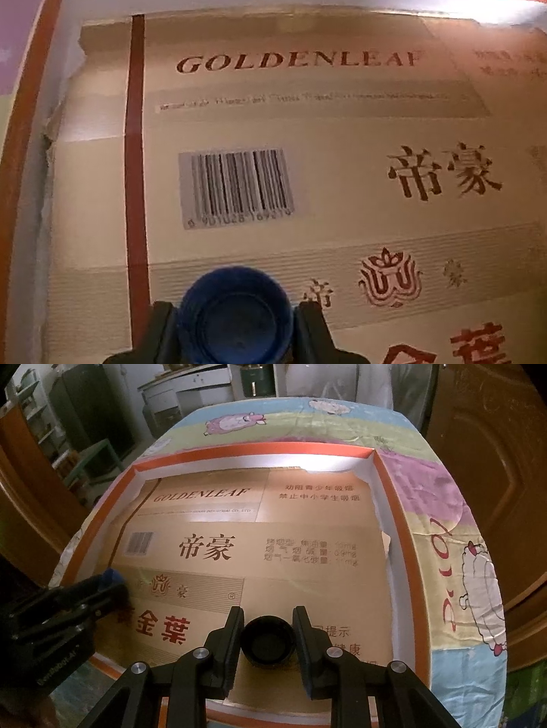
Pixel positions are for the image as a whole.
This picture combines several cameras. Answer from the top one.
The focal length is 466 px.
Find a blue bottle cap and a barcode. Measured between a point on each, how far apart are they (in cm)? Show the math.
Blue bottle cap: at (234, 323), depth: about 11.5 cm
Barcode: at (234, 188), depth: about 15.0 cm
Offset in the image plane: about 3.5 cm
Depth offset = 15.0 - 11.5 = 3.5 cm
Straight-line distance = sqrt(offset in the image plane^2 + depth offset^2) = sqrt(3.5^2 + 3.5^2) = 4.9 cm
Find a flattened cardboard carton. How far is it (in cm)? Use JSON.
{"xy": [319, 138], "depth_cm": 16.5}
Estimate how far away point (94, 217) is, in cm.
14.3
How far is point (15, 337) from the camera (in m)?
0.112
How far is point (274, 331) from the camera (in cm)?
11.5
